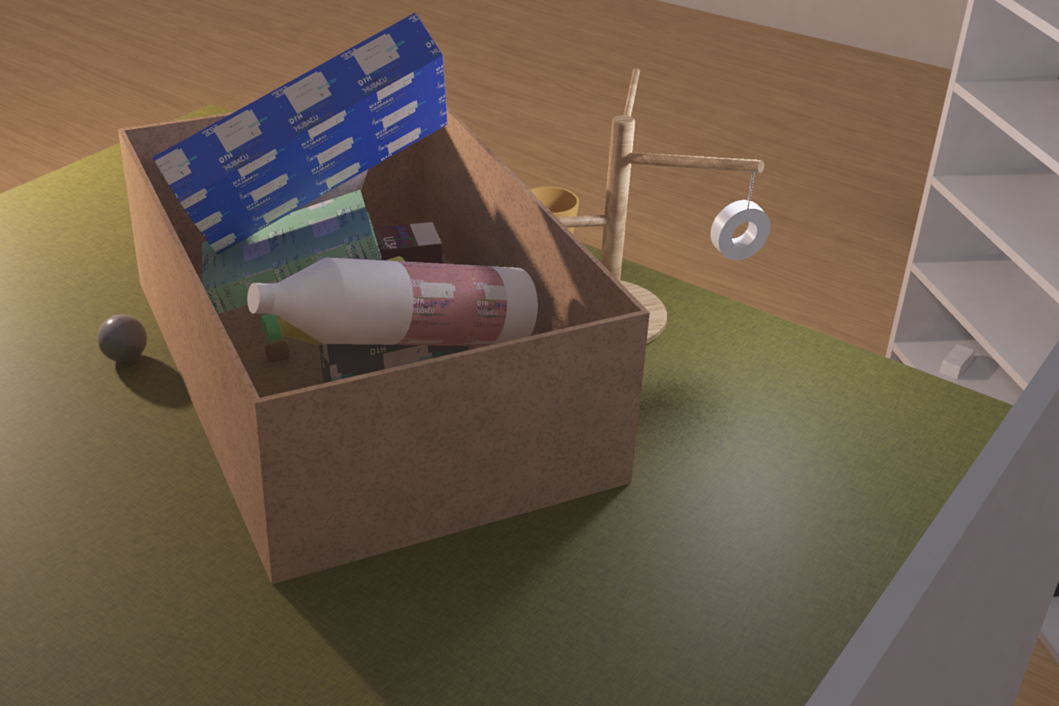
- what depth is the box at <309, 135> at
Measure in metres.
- Around 1.4 meters
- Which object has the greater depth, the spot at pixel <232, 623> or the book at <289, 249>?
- The book at <289, 249>
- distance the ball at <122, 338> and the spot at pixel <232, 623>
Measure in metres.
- Around 0.5 meters
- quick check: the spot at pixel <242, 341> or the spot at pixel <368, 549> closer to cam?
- The spot at pixel <368, 549>
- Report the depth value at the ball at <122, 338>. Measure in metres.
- Around 1.6 meters
